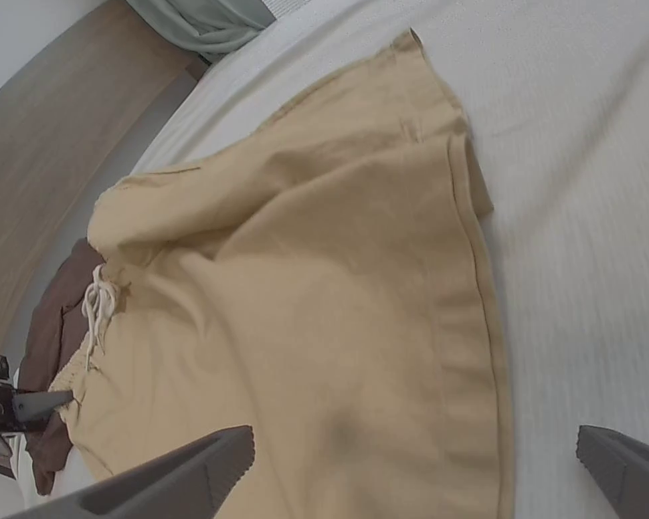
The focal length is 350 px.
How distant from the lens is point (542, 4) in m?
0.195

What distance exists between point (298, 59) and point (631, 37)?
464mm

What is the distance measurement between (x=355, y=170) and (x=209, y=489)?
0.414ft

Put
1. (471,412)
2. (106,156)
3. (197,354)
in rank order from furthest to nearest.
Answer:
(106,156)
(197,354)
(471,412)

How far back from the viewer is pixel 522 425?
0.088 meters

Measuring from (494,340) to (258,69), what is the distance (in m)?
0.689

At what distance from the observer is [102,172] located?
3.201 ft

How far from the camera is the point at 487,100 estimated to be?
173 millimetres

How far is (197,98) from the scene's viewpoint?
3.273 ft

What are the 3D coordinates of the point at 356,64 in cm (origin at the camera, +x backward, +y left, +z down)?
(-32.8, -2.5, -19.8)

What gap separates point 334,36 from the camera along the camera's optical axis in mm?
455

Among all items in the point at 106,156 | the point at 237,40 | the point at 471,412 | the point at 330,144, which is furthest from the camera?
the point at 237,40

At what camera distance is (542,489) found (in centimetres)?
7.5

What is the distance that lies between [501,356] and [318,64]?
0.423 meters

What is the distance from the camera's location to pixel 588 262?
96 mm

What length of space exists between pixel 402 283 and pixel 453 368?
0.134 ft

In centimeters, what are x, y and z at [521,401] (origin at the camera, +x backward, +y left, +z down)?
(-9.2, -6.0, 4.6)

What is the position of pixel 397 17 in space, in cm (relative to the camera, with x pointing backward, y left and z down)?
(-35.5, -7.3, -28.7)

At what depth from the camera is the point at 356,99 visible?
0.915 feet

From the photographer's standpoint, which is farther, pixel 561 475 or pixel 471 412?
pixel 471 412

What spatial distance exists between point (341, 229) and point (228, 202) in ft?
0.253

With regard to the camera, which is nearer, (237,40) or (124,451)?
(124,451)

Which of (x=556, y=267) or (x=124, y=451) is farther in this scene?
(x=124, y=451)
